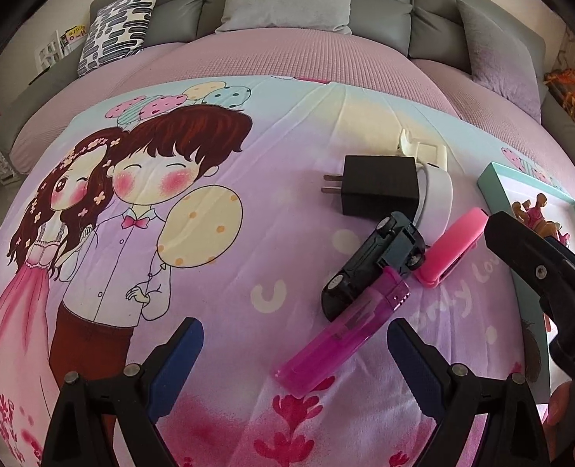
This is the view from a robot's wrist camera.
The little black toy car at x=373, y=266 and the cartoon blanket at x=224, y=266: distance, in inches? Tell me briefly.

Somewhere around 3.4 inches.

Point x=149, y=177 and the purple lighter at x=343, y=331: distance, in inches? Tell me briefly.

Somewhere around 7.3 inches.

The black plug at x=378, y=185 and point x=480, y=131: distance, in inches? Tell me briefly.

Somewhere around 11.9 inches.

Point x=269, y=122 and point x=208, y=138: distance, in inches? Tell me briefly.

Somewhere around 2.3 inches.

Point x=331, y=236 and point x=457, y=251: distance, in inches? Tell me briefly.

Somewhere around 3.1 inches.

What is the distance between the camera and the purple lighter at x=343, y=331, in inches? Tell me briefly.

Close to 4.0 inches.

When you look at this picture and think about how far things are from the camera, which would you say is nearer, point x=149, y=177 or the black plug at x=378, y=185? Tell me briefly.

Should be the black plug at x=378, y=185.

